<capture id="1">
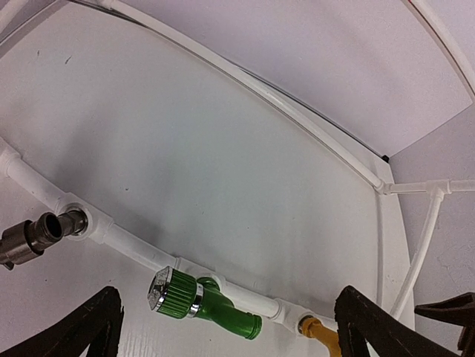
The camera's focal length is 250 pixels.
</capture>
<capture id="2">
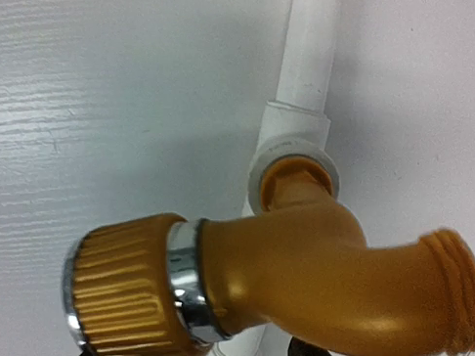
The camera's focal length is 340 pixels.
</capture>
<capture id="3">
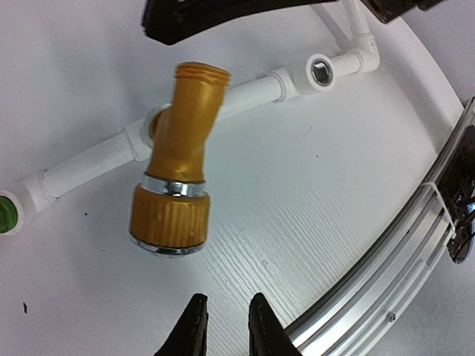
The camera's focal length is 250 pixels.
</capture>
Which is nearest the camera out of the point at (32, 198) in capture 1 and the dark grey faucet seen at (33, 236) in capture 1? the dark grey faucet seen at (33, 236) in capture 1
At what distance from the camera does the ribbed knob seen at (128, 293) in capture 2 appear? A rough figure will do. 6 centimetres
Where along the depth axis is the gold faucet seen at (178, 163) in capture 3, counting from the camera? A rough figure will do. 10 centimetres
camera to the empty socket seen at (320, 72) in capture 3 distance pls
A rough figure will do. 22 centimetres
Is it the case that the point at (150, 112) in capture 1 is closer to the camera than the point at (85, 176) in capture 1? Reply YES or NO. NO
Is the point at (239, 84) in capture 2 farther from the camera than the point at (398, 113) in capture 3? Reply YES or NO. NO
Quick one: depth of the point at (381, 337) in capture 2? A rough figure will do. 5 centimetres
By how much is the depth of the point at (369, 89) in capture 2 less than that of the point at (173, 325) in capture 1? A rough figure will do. 6 centimetres
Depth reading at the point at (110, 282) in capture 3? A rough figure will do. 20 centimetres
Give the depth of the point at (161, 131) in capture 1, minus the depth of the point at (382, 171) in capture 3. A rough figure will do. 11 centimetres
